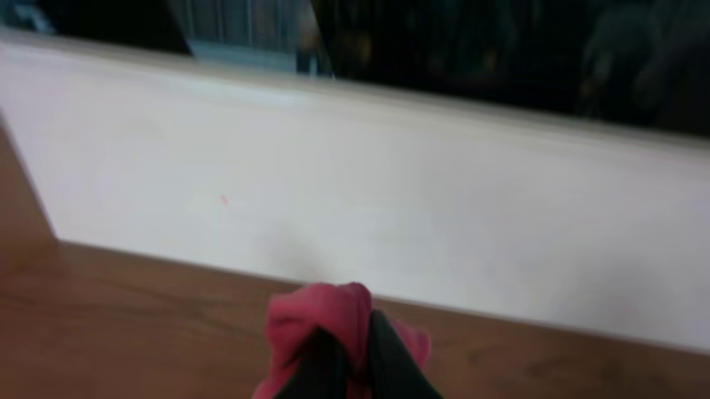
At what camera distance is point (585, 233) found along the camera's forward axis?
0.58 metres

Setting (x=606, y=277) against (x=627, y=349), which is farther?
(x=627, y=349)

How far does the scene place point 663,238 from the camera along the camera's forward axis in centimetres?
56.8

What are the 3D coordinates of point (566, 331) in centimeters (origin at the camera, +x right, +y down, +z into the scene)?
(40.3, 25.5, 69.2)

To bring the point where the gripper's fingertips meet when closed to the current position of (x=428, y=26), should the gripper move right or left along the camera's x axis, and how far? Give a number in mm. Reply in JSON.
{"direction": "right", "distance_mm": 96}

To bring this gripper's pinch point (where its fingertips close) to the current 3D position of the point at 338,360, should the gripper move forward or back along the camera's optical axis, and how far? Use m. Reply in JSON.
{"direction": "back", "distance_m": 0.029}

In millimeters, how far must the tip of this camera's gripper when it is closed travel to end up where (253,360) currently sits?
542

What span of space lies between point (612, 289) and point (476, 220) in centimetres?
29.4

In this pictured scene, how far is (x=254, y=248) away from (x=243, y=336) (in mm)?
155

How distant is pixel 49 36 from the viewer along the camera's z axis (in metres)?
0.54

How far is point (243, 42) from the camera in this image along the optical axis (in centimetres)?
51.5

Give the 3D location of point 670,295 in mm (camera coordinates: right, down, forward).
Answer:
(550, 168, 628)

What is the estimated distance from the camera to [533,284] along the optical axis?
2.120 feet

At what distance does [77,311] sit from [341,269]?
0.45 metres

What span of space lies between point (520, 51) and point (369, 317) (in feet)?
1.69

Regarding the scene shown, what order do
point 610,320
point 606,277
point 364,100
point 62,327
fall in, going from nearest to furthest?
1. point 364,100
2. point 62,327
3. point 606,277
4. point 610,320

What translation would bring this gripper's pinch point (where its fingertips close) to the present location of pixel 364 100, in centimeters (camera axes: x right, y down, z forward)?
(1.0, -17.4, 41.0)

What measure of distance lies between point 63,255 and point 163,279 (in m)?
0.21

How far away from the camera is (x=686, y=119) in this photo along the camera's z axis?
1.675 ft

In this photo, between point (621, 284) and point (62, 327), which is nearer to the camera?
point (62, 327)

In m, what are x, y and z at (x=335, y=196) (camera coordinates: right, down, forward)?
(-0.037, -0.006, 0.591)

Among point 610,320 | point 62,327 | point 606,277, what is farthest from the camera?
point 610,320

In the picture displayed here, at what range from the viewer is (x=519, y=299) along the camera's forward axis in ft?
2.20

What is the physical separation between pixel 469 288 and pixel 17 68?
0.81m

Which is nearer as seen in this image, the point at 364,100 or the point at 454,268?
the point at 364,100

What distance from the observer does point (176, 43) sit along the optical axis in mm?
525

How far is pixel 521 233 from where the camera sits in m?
0.59
